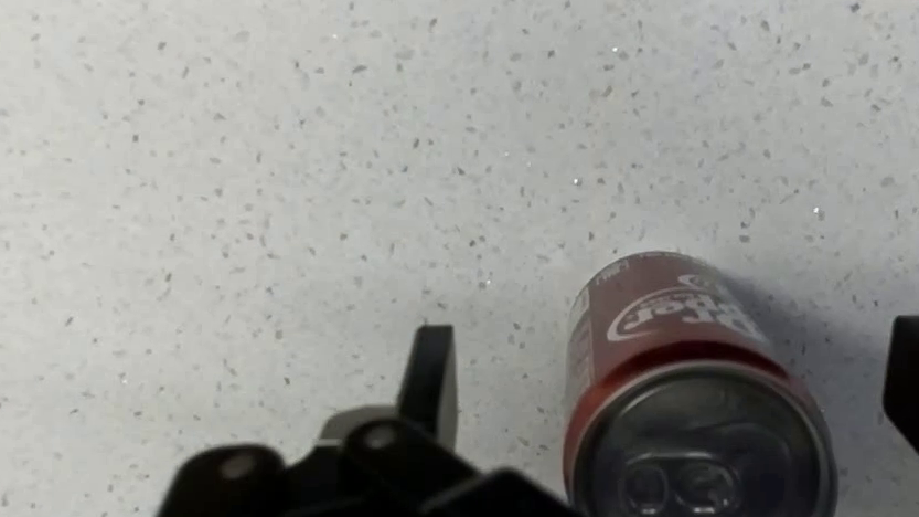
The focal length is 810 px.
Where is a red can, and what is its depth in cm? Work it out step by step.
Pixel: (696, 451)
Edges: (568, 406), (793, 378)
Apparent span = sqrt((793 - 568)**2 + (406 - 378)**2) = 227 px
Real span ~ 4.7 cm
Depth = focal length * real span / apparent span = 810 * 4.7 / 227 = 16.8 cm
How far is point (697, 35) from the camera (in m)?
0.24
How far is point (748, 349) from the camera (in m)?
0.17
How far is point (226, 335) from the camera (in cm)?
27.0
